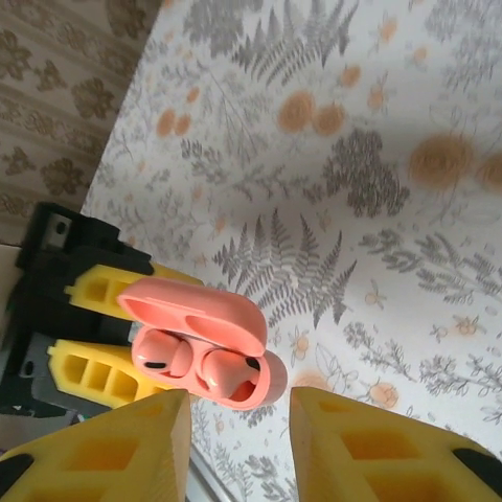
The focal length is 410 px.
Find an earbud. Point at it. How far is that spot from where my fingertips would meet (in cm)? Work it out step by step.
Where the fingertips would meet: at (240, 406), depth ≈ 9.3 cm
Earbud: at (163, 352), depth ≈ 14.6 cm
Ahead = object depth - fingertip depth = 14.6 - 9.3 = 5.3 cm
Right of the fingertips ≈ -2.7 cm
Down from the fingertips ≈ 0.1 cm
Straight-line distance = sqrt(ahead^2 + right^2 + down^2) = sqrt(5.3^2 + (-2.7)^2 + 0.1^2) = 5.9 cm
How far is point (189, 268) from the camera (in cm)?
44.0
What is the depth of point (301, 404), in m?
0.080
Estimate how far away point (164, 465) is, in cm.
6.4
